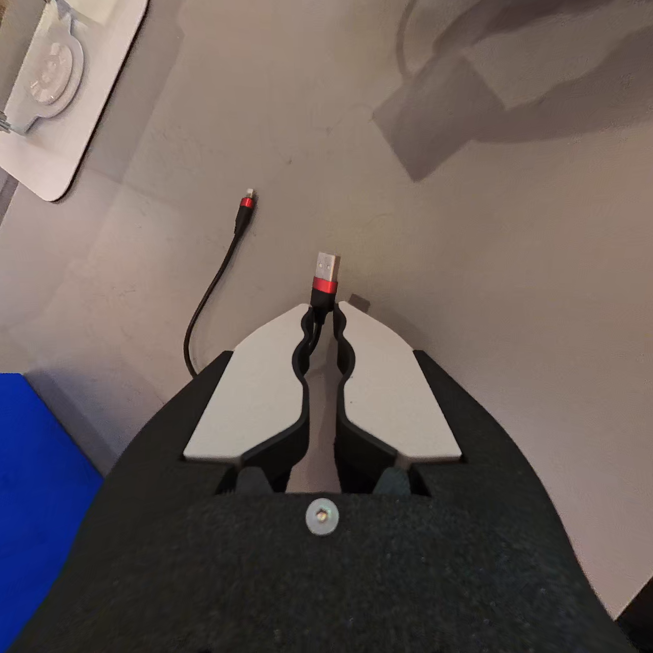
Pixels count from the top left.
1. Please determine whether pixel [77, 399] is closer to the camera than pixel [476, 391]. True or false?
False.
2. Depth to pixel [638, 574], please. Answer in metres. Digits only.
0.116
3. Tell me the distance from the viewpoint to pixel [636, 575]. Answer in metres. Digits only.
0.116
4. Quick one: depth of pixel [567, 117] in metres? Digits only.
0.137
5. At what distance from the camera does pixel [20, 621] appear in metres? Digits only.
0.136
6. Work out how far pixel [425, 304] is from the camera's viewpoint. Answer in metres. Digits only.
0.153
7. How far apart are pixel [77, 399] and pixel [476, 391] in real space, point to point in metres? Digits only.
0.320
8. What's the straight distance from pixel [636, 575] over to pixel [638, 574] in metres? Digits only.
0.001
